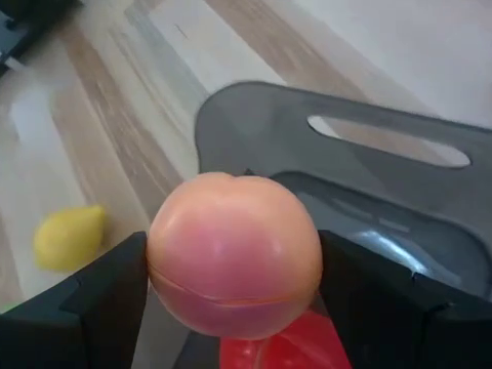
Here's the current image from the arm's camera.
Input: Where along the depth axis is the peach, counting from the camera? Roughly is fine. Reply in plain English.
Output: The range from the camera to the peach is 8 centimetres.
